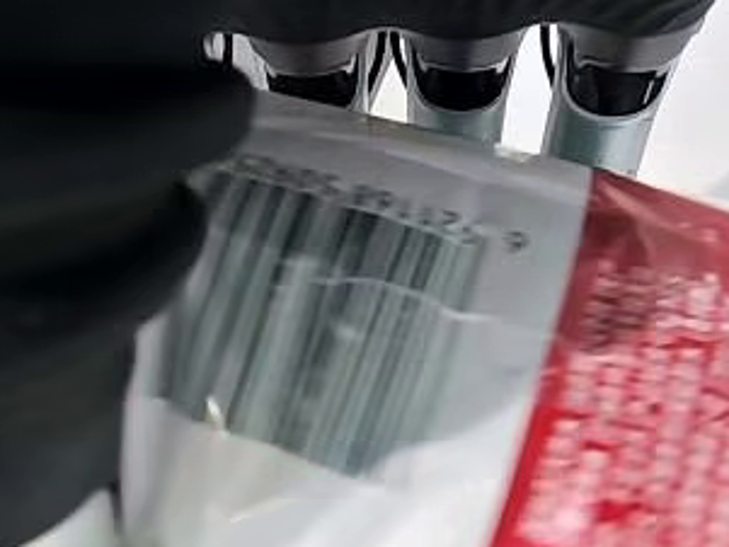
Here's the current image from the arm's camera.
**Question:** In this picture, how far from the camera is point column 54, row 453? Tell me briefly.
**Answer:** Roughly 6.1 centimeters.

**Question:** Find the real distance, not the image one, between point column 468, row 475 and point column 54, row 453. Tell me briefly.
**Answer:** Somewhere around 3.6 centimeters.

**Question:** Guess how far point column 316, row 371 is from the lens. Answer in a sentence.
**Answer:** It's about 7.3 centimeters away.

